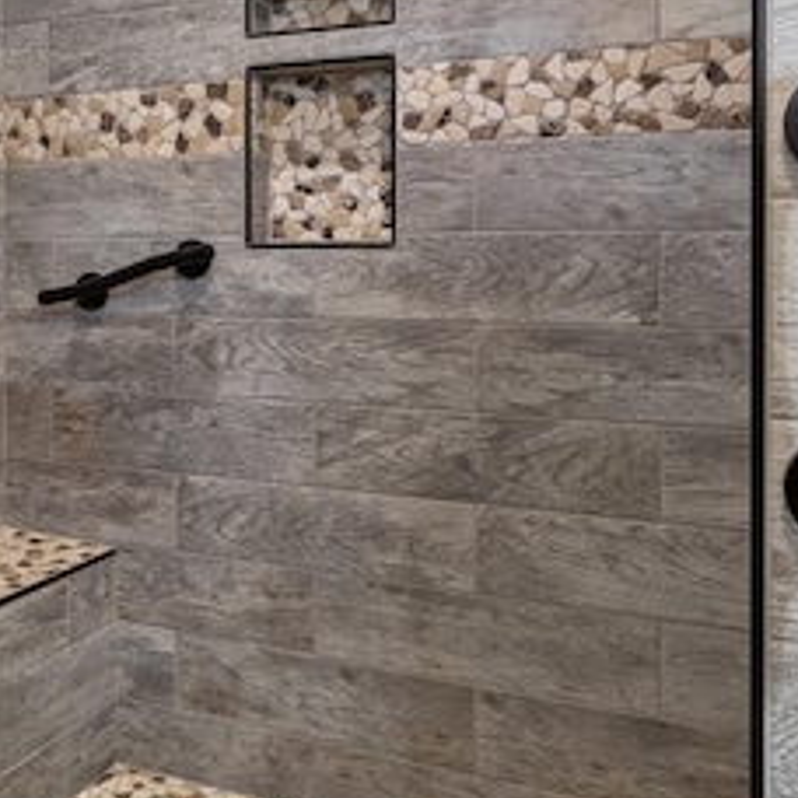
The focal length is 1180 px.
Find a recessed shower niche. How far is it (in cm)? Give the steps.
Position in the image: (323, 152)
Endpoints: (316, 243), (327, 64)
Size in pixels = sqrt((327 - 316)^2 + (243 - 64)^2) = 179 px
Physical size: about 34.0 cm
Distance = focal length * physical size / size in pixels = 1180 * 34.0 / 179 = 224.1 cm
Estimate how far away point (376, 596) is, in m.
2.156
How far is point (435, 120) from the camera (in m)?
2.092
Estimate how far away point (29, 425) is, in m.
2.494
